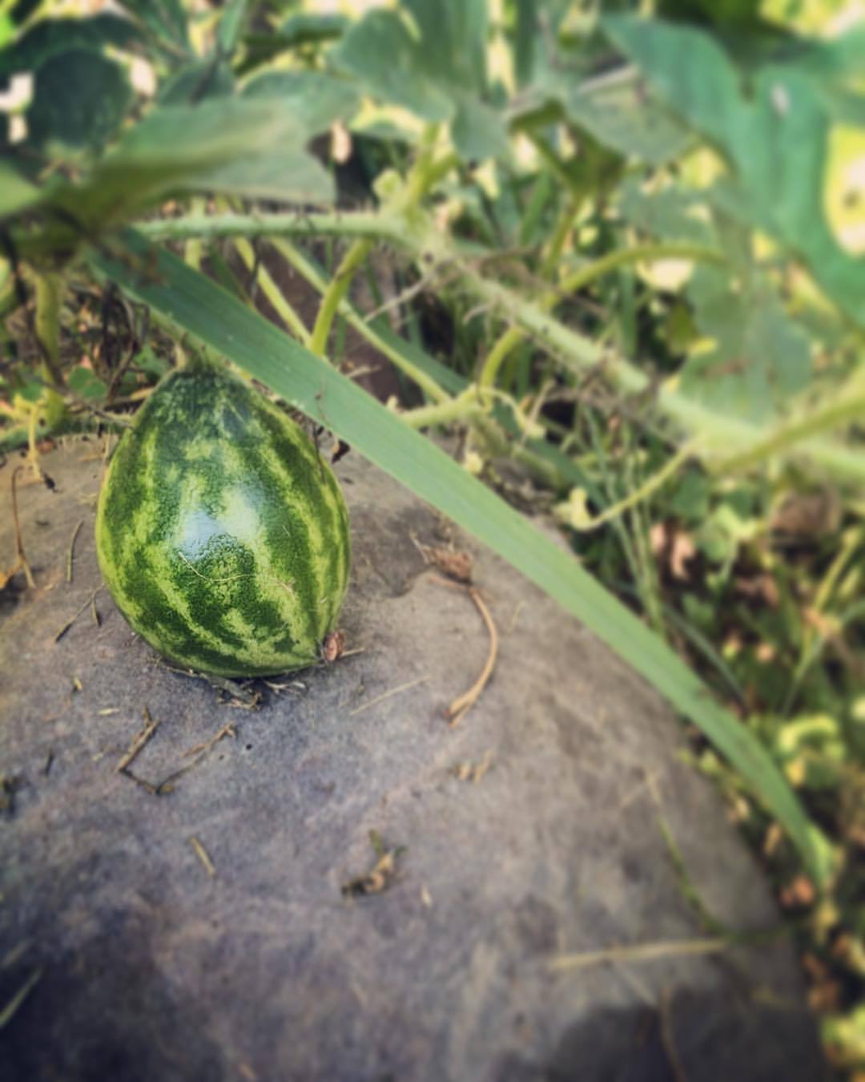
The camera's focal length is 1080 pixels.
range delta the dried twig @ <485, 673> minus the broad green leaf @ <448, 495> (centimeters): 5.1
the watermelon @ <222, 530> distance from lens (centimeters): 28.6
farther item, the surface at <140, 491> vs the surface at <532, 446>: surface at <532, 446>
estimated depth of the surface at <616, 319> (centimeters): 44.1
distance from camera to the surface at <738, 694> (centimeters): 45.6
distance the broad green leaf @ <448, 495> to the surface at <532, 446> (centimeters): 13.1
